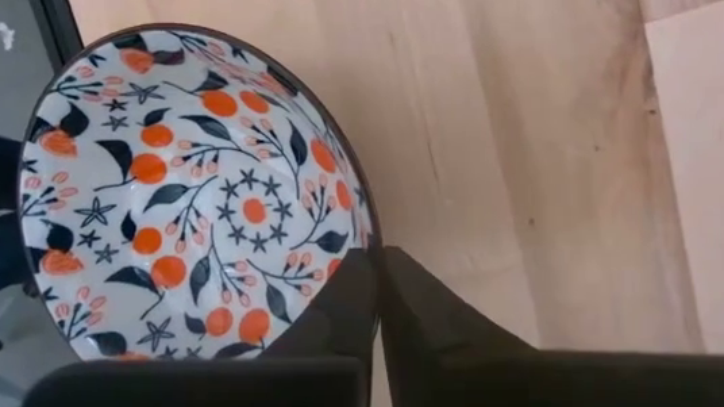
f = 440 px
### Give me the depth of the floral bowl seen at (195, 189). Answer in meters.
About 0.162 meters

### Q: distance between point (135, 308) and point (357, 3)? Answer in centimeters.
About 13.5 centimeters

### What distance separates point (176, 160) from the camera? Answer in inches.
About 6.2 inches

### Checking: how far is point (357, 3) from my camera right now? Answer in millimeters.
About 145 millimeters

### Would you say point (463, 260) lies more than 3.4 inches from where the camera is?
Yes

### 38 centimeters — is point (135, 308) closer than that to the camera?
Yes

